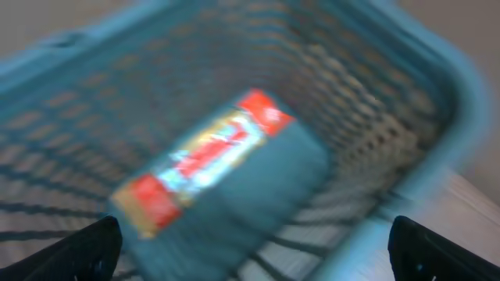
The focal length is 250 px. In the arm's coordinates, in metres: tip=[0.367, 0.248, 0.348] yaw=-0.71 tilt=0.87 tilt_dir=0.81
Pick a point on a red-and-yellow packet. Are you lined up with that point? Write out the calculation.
Red-and-yellow packet: at (198, 159)
Where the gripper would land if it went straight down: (234, 245)
Offset right in the picture ≈ -0.066 m
Offset up in the picture ≈ 0.135 m
Picture right, in the arm's axes = (cos(yaw), sin(yaw)) = (cos(-0.71), sin(-0.71)) = (0.758, -0.652)
Picture up, in the arm's axes = (-sin(yaw), cos(yaw)) = (0.652, 0.758)
Move = offset right × picture right + offset up × picture up = -0.066 × (0.758, -0.652) + 0.135 × (0.652, 0.758) = (0.038, 0.145) m
Goal = tip + move = (0.367, 0.248) + (0.038, 0.145) = (0.405, 0.393) m
Distance to move = √(0.038² + 0.145²) = 0.150 m
Lined up (within 0.02 m)? 0.150 ≥ 0.02, so no
